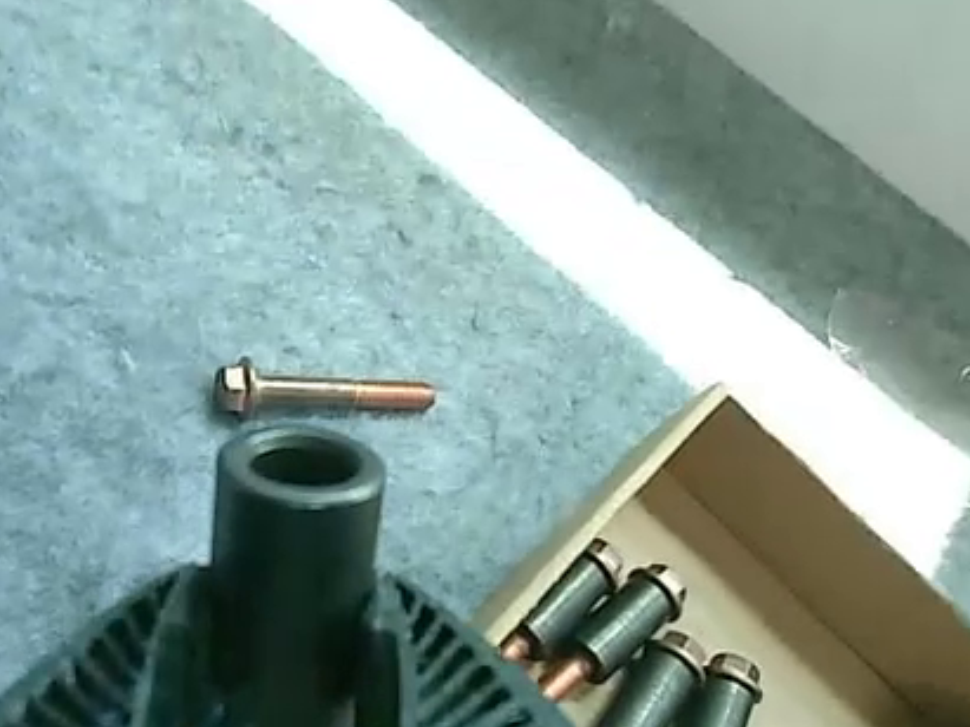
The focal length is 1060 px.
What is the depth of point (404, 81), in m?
0.432
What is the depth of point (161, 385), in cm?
34.3
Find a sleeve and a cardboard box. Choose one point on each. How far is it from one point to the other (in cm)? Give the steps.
Sleeve: at (298, 567), depth ≈ 11.7 cm
Cardboard box: at (881, 636), depth ≈ 36.1 cm
Difference across the image ≈ 19.7 cm
Depth difference = 36.1 − 11.7 = 24.4 cm
Distance = √(difference across the image² + depth difference²) = √(19.7² + 24.4²) = 31.4 cm
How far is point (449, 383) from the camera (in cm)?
37.6
